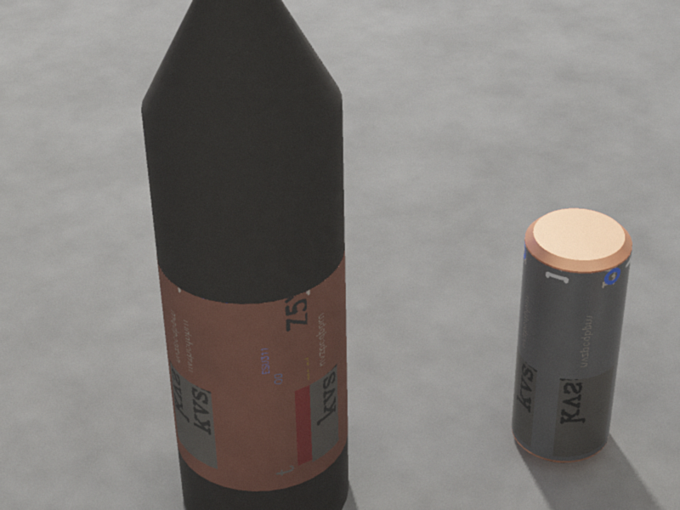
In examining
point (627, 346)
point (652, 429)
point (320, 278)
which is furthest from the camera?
point (627, 346)

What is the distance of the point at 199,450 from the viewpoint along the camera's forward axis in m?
0.710

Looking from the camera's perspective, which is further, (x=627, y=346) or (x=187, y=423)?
(x=627, y=346)

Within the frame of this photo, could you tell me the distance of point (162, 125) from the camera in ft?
2.004

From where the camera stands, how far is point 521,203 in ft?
3.238

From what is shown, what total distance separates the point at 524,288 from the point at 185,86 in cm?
22.3

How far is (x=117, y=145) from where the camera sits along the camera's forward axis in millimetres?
1057

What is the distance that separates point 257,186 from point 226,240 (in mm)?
31

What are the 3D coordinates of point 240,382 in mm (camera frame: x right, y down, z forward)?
(-46, 59, 671)

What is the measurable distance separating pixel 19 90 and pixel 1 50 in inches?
2.85

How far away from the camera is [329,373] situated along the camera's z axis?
27.22 inches

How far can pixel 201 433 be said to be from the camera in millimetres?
700

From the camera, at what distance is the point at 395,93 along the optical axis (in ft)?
3.657

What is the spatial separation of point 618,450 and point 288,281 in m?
0.245

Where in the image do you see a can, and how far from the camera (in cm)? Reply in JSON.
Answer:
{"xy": [569, 333], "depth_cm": 72.5}

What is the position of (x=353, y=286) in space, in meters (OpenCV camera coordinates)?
(0.008, 0.020, 0.914)

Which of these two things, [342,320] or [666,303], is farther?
[666,303]

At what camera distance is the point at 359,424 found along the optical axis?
80.8 centimetres
